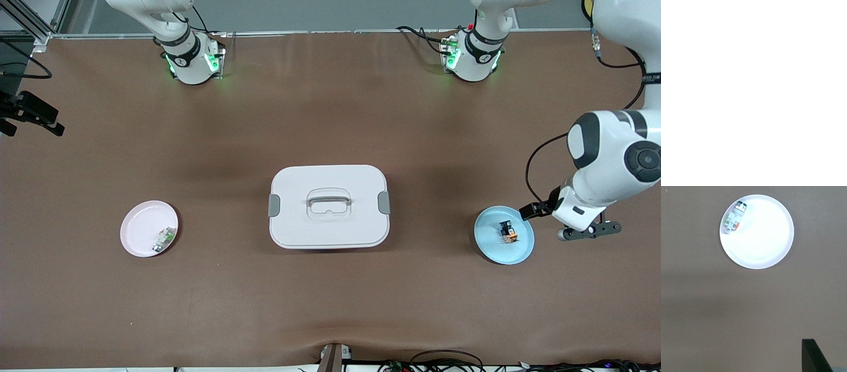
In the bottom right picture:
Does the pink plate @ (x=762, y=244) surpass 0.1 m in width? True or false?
true
